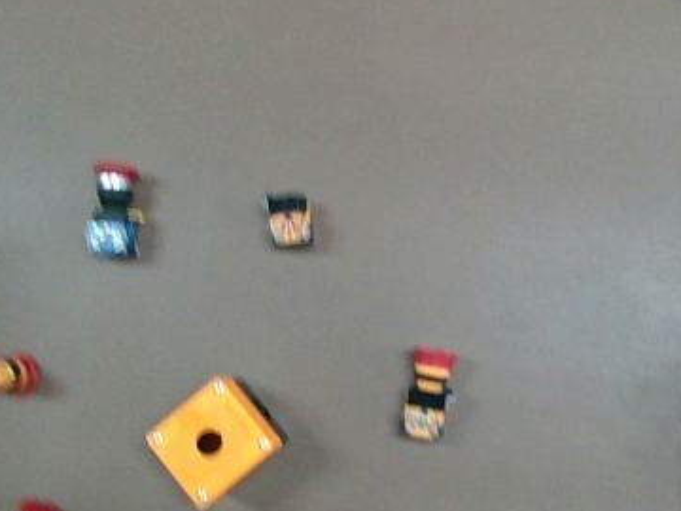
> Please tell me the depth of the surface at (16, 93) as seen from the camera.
72.8 cm.
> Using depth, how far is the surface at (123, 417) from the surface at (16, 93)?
Approximately 31.8 cm.
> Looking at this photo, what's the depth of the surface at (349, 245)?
Estimated at 66.0 cm.
